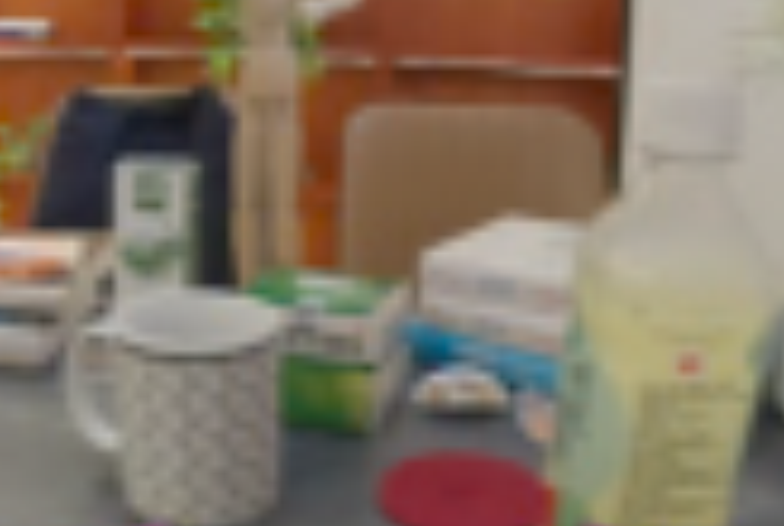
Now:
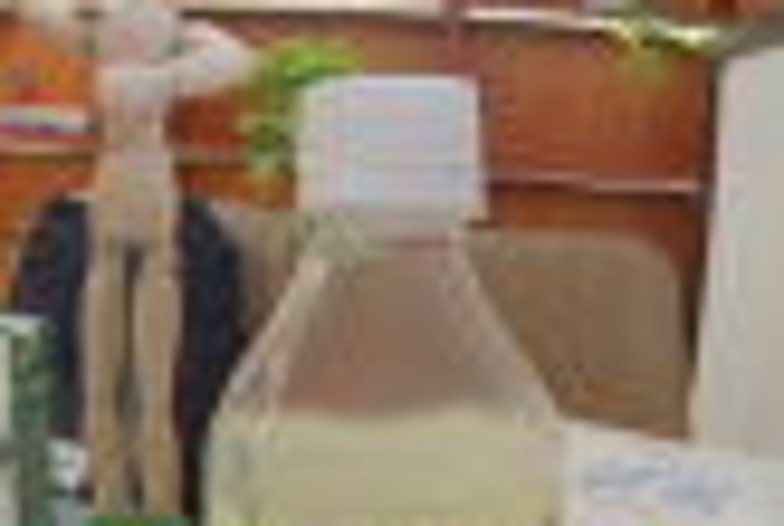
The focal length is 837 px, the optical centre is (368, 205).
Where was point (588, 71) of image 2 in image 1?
out of view
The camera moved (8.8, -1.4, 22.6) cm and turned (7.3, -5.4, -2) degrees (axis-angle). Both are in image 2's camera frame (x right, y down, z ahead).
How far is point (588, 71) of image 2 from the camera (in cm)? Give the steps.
Match in image 1: out of view, so can't triangulate
Depth ≈ 230.8 cm
